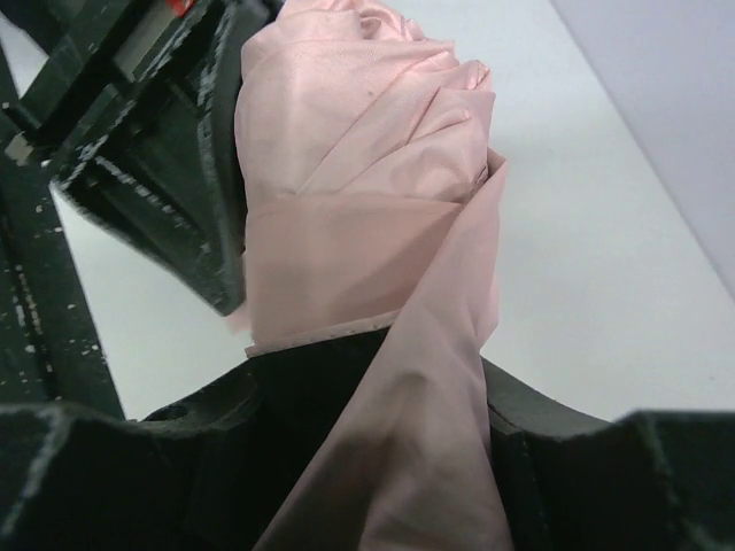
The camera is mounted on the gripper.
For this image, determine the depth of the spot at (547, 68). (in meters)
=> about 0.608 meters
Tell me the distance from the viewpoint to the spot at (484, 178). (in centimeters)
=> about 10.4 centimeters
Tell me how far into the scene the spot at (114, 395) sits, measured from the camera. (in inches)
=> about 12.5 inches
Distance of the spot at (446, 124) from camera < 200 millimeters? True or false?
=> true
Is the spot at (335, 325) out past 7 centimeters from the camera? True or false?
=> true
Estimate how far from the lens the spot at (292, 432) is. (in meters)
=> about 0.093 meters
